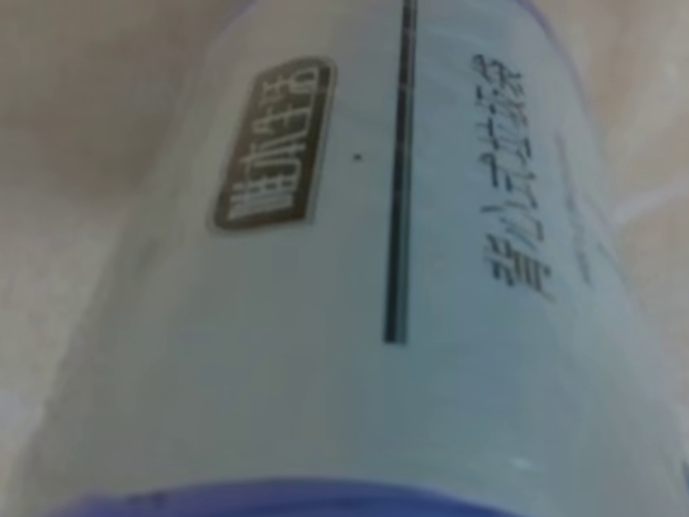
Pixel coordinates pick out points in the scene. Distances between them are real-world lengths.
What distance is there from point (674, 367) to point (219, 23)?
0.126 metres

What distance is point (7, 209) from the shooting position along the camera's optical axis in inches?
8.60

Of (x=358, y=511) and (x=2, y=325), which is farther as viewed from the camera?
(x=2, y=325)

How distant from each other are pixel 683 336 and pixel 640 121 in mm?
53

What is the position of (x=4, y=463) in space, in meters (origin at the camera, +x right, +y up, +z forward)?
(-0.082, -0.049, 0.249)

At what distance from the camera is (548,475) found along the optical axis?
0.255ft

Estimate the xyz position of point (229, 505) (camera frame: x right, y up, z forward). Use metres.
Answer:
(-0.008, -0.017, 0.071)

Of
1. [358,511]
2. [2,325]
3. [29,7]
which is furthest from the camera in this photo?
[2,325]

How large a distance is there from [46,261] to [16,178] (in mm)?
20

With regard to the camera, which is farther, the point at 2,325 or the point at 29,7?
the point at 2,325

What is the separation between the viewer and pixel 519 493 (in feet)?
0.245

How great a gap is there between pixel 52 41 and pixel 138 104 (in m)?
0.020

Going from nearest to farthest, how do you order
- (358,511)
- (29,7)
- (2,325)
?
(358,511) → (29,7) → (2,325)

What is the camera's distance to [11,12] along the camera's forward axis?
0.201 m

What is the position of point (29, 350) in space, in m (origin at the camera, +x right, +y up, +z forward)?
(-0.071, -0.021, 0.234)

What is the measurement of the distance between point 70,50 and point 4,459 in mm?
103

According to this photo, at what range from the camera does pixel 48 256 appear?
0.734 feet

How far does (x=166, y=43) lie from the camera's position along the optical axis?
203 millimetres

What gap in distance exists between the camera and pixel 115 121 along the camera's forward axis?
0.690 ft

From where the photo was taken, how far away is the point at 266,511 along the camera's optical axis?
7.1cm

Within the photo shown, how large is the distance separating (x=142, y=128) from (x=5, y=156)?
0.029 m

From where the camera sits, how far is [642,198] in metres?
0.218
